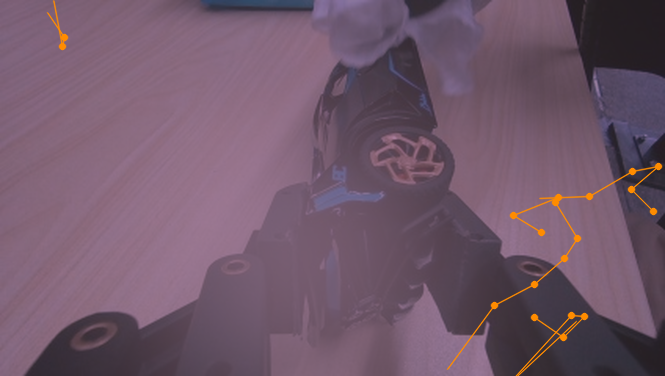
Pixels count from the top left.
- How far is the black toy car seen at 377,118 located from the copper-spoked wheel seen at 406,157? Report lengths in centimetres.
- 1.5 cm
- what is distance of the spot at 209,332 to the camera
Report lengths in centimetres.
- 5.1 cm
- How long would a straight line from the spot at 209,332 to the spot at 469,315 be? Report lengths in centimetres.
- 5.4 cm
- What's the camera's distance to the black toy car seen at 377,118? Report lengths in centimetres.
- 7.8 cm
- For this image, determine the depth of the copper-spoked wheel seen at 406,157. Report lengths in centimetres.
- 6.9 cm
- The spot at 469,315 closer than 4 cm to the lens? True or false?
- false
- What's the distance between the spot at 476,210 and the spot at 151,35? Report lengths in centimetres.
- 24.8 cm
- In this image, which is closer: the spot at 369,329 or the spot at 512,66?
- the spot at 369,329
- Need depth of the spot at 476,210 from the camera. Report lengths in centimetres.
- 15.1 cm
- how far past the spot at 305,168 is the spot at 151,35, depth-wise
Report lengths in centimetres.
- 8.0 cm
